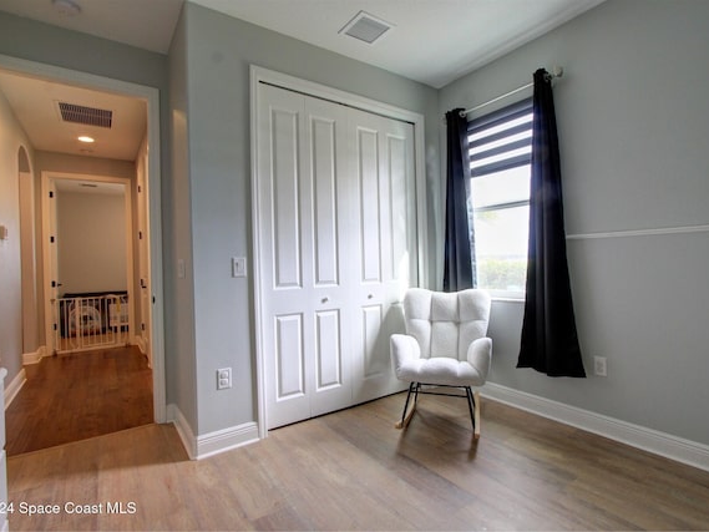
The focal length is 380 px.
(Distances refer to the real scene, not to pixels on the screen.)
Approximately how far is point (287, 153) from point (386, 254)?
1.07 m

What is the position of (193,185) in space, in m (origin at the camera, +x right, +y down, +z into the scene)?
(-0.90, -0.46, 2.20)

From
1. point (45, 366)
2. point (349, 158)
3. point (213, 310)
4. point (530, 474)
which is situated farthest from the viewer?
point (45, 366)

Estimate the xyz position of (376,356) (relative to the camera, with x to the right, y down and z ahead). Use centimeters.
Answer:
(18, 70, 297)

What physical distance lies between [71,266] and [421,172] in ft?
21.8

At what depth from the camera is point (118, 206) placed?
7.23 metres

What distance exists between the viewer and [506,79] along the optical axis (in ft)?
9.08

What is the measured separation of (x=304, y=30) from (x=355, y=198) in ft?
3.73

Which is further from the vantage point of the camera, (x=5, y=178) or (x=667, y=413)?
(x=5, y=178)

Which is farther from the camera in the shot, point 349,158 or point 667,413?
point 349,158

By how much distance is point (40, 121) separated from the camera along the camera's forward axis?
3.83 metres

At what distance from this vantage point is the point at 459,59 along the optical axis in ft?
9.47

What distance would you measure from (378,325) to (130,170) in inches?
168

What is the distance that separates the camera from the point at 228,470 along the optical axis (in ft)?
6.66

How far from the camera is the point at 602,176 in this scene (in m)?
2.23

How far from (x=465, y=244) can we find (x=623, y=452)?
5.33ft

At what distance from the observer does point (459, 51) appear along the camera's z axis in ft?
9.13

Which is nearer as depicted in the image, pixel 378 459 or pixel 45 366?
pixel 378 459

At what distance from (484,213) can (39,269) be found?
17.2 feet

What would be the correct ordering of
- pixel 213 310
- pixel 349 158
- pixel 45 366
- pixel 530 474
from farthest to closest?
1. pixel 45 366
2. pixel 349 158
3. pixel 213 310
4. pixel 530 474

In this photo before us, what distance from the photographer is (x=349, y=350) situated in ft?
9.25

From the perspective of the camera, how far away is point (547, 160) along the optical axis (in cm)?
240

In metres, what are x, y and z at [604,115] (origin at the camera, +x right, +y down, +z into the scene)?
(1.48, -0.89, 2.21)
